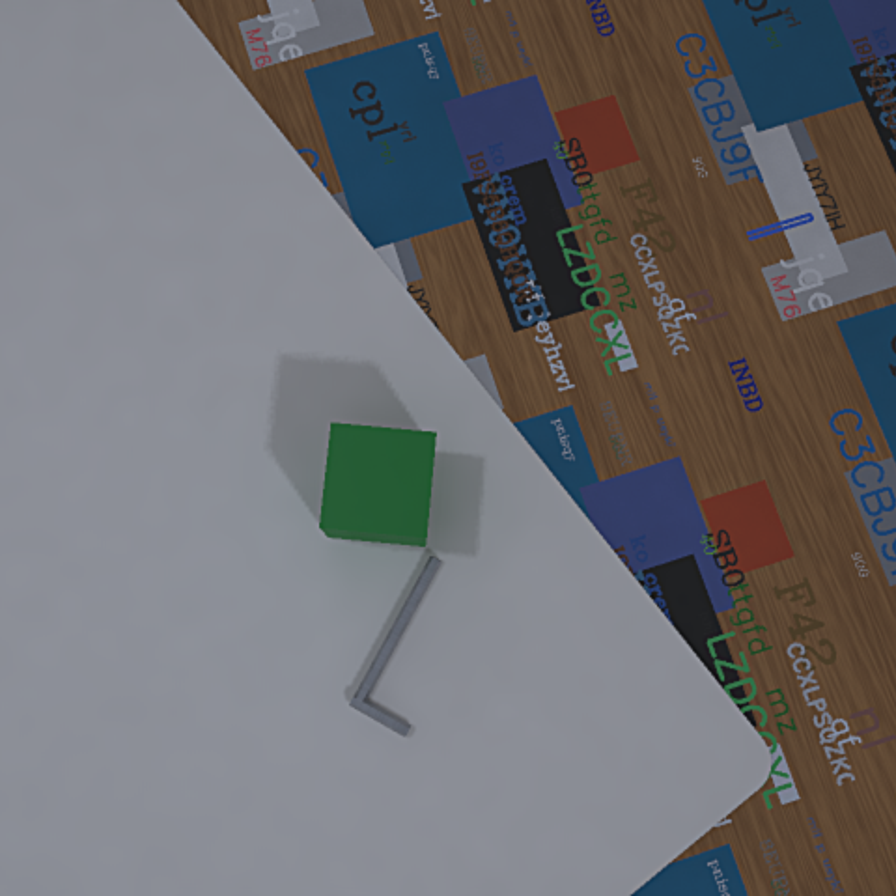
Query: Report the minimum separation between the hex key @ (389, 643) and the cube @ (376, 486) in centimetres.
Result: About 0.5cm
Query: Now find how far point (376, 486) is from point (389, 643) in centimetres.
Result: About 7.8cm
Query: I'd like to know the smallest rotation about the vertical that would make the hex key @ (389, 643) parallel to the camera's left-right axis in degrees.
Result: About 62 deg
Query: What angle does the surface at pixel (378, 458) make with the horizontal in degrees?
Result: About 0 deg
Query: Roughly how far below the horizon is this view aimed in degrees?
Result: About 79 deg
